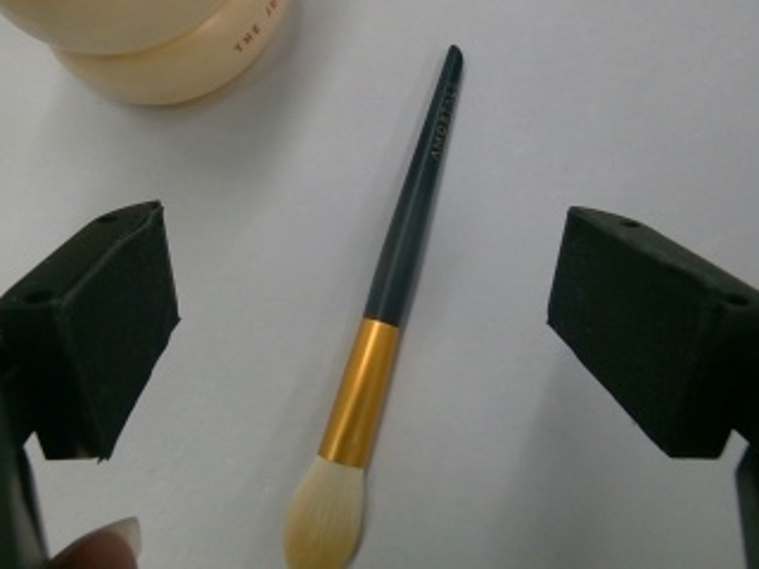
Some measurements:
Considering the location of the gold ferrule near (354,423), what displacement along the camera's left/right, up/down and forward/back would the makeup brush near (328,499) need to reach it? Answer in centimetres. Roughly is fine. right: 1cm, up: 2cm, forward: 0cm
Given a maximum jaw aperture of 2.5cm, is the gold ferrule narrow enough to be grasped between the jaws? yes
